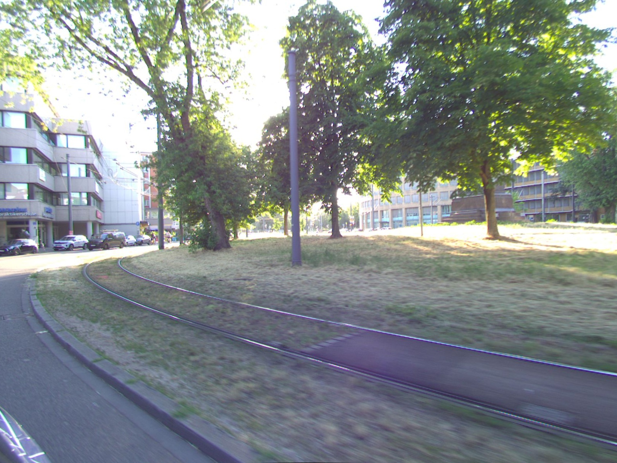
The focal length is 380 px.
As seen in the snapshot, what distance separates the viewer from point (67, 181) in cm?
5327

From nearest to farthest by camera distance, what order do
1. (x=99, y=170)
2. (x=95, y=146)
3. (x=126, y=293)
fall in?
(x=126, y=293)
(x=95, y=146)
(x=99, y=170)

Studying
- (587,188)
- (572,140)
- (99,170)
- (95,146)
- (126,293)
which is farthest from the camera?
(99,170)

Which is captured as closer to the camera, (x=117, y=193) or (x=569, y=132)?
(x=569, y=132)

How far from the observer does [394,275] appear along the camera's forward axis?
902 centimetres

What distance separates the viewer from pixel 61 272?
16560mm

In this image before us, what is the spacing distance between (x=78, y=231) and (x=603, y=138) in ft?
240

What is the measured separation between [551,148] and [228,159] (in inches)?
533

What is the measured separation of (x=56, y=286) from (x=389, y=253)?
11292 millimetres

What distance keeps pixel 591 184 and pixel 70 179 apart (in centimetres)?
7010

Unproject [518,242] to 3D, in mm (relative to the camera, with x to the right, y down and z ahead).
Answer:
(8262, 422, 15101)

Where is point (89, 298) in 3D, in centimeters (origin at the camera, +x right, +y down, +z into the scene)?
(-538, 159, 949)

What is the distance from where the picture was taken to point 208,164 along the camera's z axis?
2132cm

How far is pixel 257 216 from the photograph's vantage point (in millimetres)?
47174

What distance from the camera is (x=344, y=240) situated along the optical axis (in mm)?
23455

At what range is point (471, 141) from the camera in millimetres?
13339

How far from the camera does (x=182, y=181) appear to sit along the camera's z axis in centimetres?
1752

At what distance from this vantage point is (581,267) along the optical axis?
7.98 meters

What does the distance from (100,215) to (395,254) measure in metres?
61.7

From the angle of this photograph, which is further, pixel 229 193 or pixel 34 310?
pixel 229 193

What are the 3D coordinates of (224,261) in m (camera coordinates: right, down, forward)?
(-3.42, 1.16, 15.64)

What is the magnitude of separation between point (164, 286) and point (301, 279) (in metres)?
4.32
